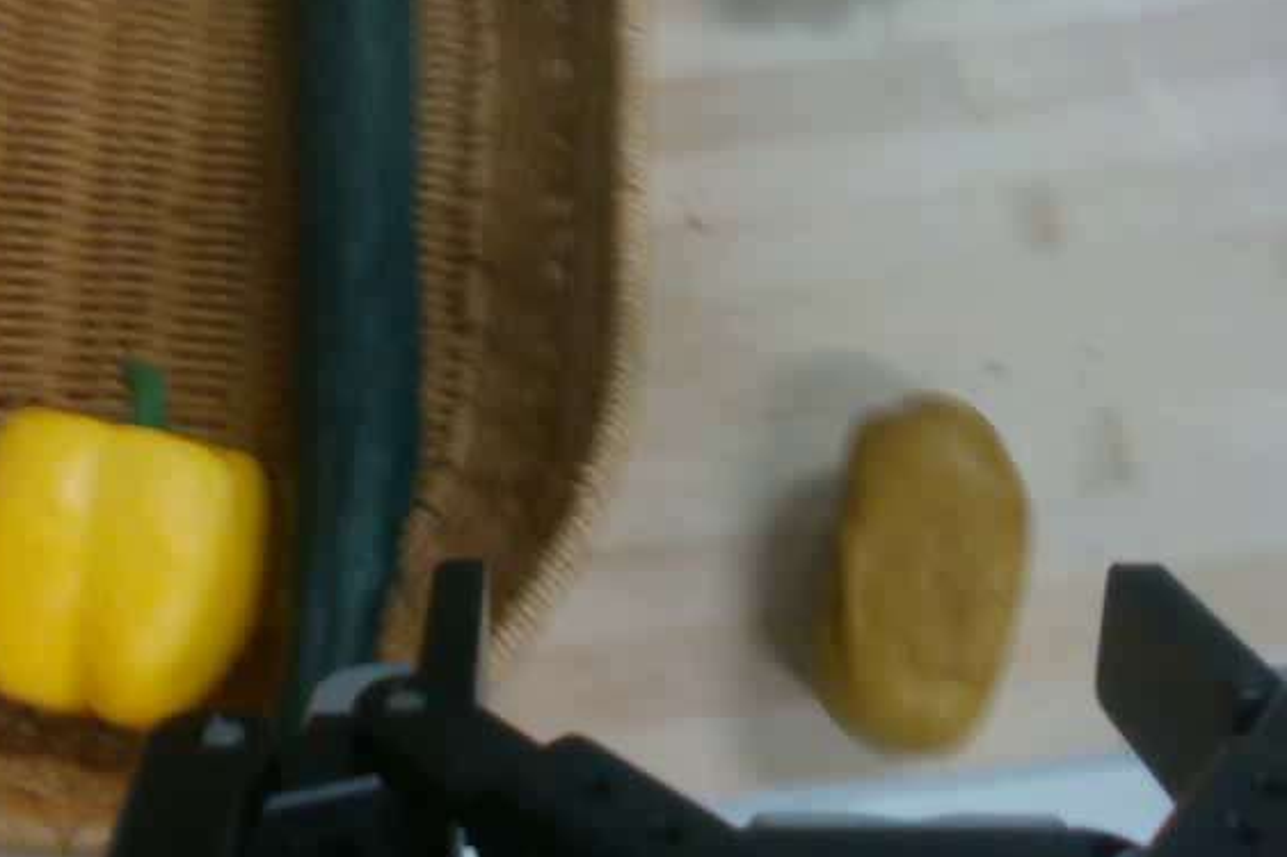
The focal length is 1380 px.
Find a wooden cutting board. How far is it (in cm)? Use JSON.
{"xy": [922, 215], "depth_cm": 42.2}
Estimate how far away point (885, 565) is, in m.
0.35
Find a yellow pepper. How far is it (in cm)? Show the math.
Location: (110, 563)
Opposite edges: (82, 713), (139, 427)
Apparent size = sqrt((139 - 82)^2 + (713 - 427)^2) = 292 px
Actual size: about 7.3 cm
Depth = focal length * actual size / apparent size = 1380 * 7.3 / 292 = 34.5 cm
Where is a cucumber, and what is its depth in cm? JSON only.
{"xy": [355, 215], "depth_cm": 37.8}
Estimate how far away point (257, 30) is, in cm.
43.4
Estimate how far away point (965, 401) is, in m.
0.41
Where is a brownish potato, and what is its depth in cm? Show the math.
Location: (924, 570)
Opposite edges: (882, 747), (961, 400)
Apparent size = sqrt((961 - 882)^2 + (747 - 400)^2) = 356 px
Actual size: about 9.2 cm
Depth = focal length * actual size / apparent size = 1380 * 9.2 / 356 = 35.7 cm
